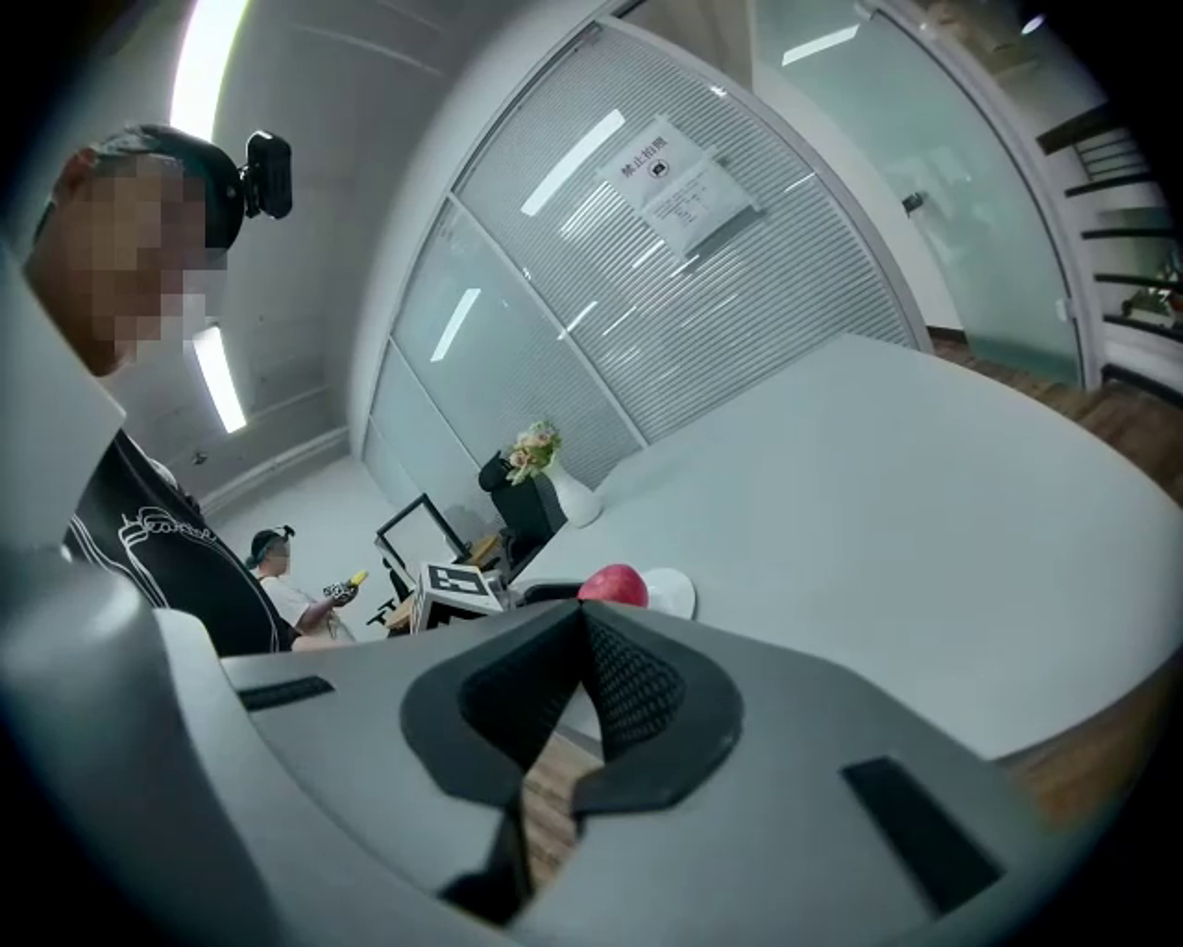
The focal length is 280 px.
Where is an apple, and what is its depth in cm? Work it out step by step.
Location: (618, 583)
Edges: (586, 580), (645, 586)
Apparent size = √((645 - 586)² + (586 - 580)²) = 59 px
Real size ≈ 6.3 cm
Depth = focal length × real size / apparent size = 280 × 6.3 / 59 = 29.9 cm
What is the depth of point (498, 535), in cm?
199.2
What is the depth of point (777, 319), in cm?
77.6
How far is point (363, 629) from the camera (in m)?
2.458
